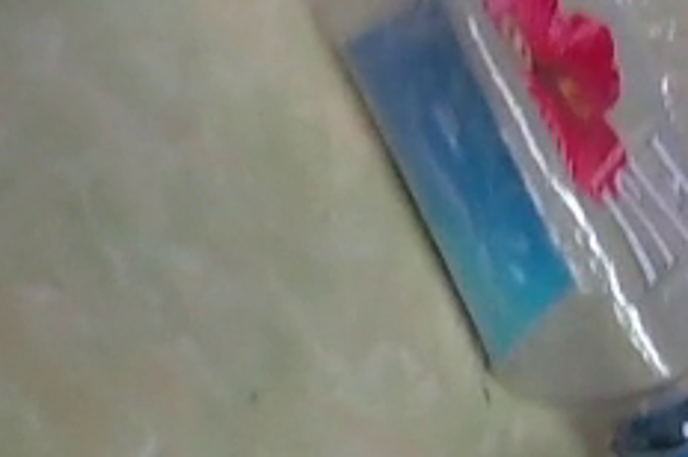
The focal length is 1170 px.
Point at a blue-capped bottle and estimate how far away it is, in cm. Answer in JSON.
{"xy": [470, 16], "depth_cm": 24.9}
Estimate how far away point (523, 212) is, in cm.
25.5
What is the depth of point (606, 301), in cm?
25.3
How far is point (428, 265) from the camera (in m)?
0.286
